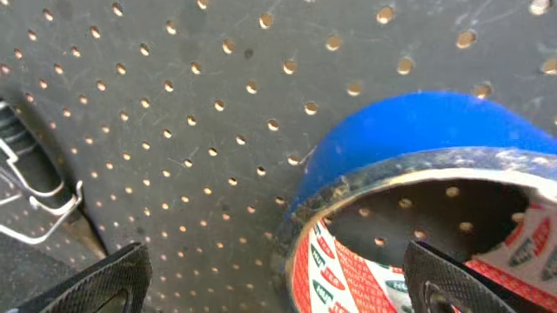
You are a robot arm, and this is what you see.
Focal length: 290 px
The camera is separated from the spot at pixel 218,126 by 13.3 centimetres.
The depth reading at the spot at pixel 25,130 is 17.9 centimetres.
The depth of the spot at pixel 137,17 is 11.9 centimetres.
